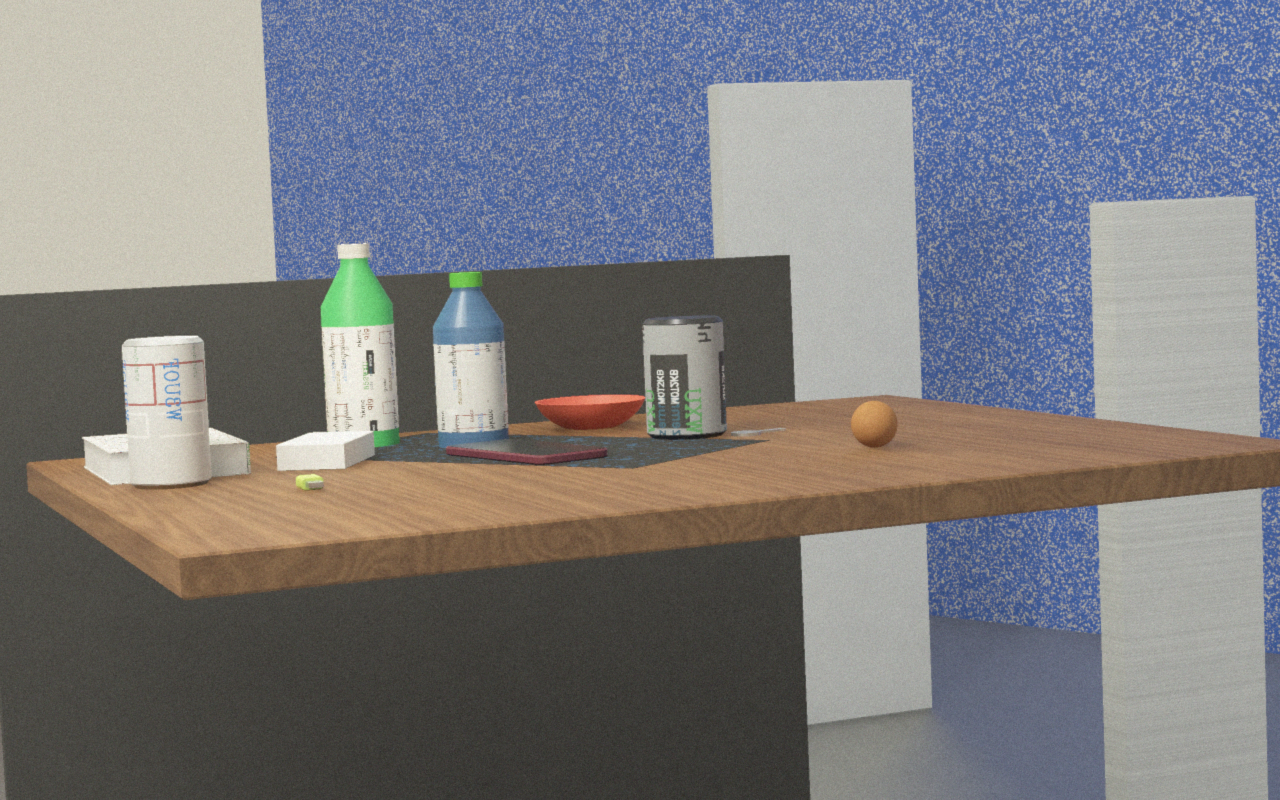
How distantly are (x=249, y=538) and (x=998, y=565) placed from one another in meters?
4.149

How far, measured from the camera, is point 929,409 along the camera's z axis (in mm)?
2282

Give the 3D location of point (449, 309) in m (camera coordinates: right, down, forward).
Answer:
(-0.175, -0.083, 2.090)

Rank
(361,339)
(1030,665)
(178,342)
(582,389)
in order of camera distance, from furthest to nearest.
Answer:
(1030,665), (582,389), (361,339), (178,342)

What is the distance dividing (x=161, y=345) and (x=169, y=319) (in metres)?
0.598

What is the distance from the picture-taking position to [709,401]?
6.821 ft

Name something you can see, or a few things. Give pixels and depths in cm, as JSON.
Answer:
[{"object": "can", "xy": [684, 377], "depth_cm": 207.0}, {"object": "key", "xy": [754, 433], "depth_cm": 208.9}]

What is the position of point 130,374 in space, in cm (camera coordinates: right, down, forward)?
(-41.5, -2.1, 185.4)

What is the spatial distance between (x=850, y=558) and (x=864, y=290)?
532 millimetres

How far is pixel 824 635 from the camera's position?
177.45 inches

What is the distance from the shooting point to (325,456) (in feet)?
6.395

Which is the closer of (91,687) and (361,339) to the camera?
(361,339)

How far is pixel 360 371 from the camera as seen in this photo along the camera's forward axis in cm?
212.8

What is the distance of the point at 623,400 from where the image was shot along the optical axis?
2.282 metres

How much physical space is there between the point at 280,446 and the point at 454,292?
243 mm

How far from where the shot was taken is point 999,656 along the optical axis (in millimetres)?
5117

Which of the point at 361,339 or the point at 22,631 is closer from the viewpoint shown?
the point at 361,339

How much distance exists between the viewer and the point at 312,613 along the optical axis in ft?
8.227
